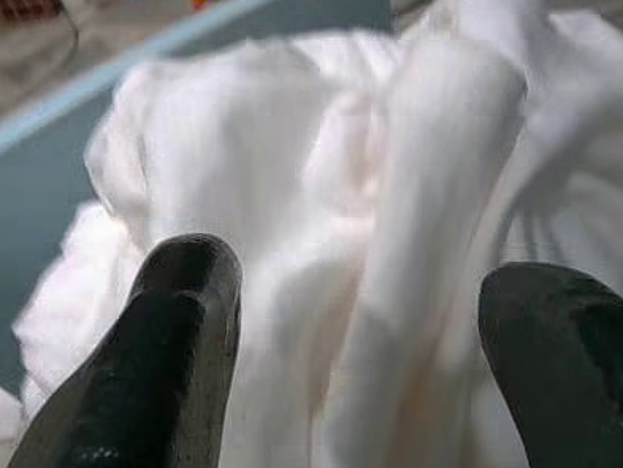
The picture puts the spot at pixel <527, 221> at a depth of 171 millimeters.
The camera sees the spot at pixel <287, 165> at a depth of 204 millimeters.
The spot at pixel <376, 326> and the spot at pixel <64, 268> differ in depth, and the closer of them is the spot at pixel <376, 326>.
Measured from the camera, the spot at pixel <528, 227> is 170 millimeters away.
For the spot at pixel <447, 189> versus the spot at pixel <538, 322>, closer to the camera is the spot at pixel <538, 322>.
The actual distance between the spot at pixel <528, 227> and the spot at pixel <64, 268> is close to 193 millimeters.
